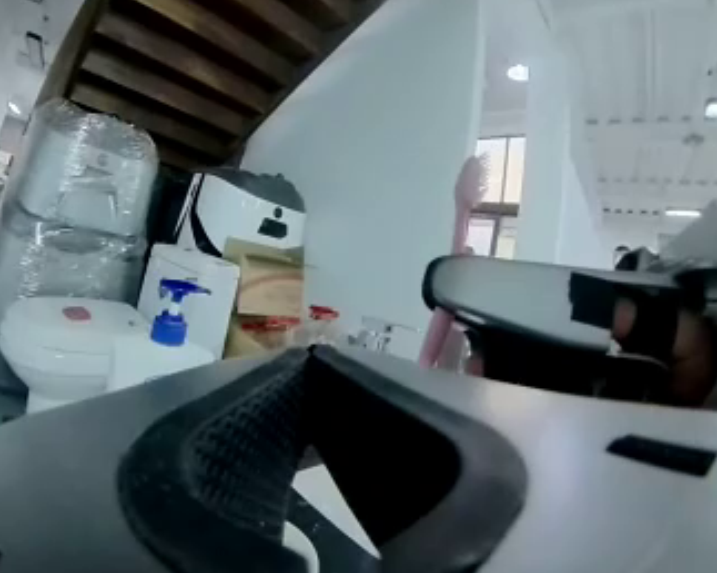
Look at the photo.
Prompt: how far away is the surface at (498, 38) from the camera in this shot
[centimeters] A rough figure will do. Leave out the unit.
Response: 167

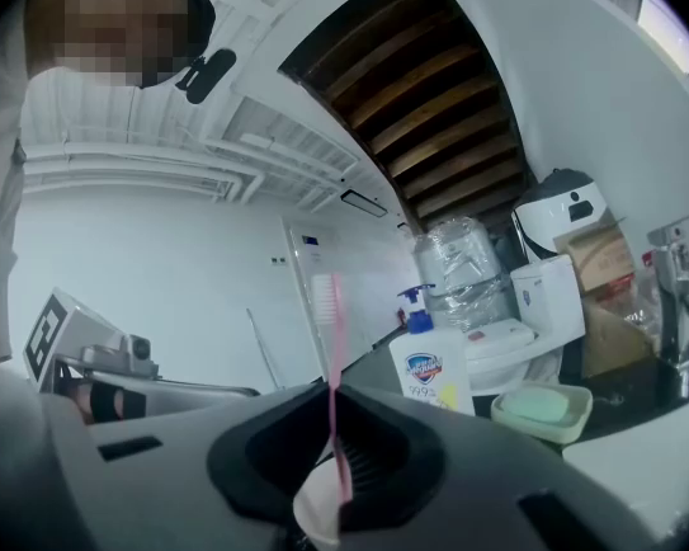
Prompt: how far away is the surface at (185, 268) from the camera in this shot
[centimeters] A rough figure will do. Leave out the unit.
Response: 134

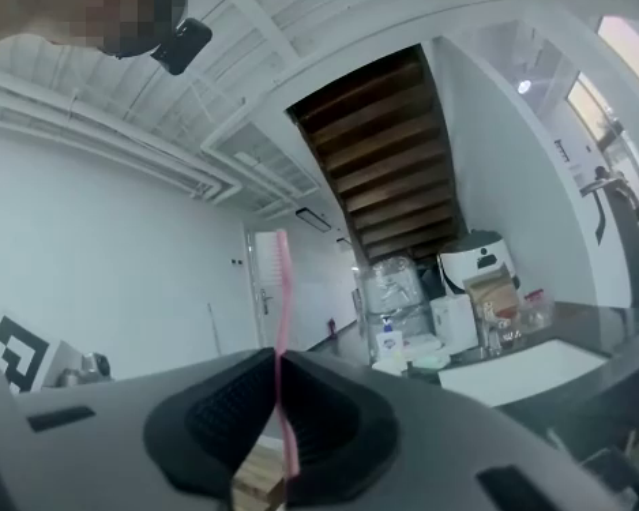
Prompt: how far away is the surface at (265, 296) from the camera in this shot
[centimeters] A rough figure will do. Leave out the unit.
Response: 263

